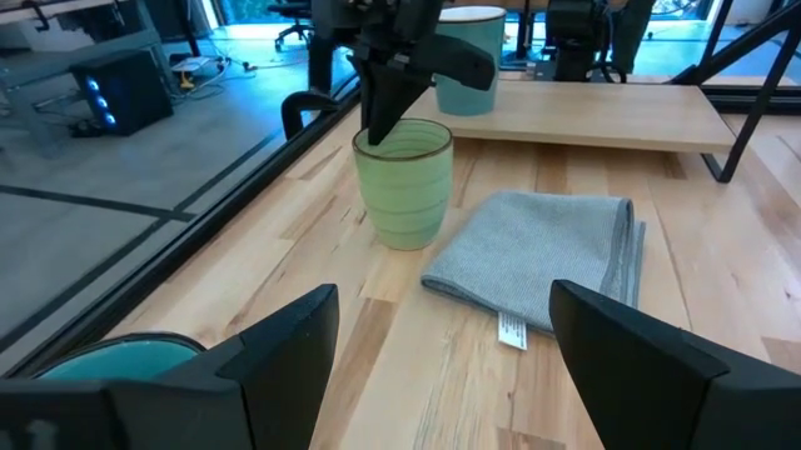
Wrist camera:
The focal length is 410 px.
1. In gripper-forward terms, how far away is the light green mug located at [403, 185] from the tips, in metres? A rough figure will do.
Approx. 0.22 m.
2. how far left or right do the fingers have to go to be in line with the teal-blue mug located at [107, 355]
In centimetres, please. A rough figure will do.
16 cm to the left to line up with the teal-blue mug located at [107, 355].
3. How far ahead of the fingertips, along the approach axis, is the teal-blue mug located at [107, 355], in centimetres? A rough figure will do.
It's 7 cm.
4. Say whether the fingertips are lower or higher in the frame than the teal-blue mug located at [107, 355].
The fingertips are higher in the frame.
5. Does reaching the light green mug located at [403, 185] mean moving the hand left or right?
Pretty sure it's left.
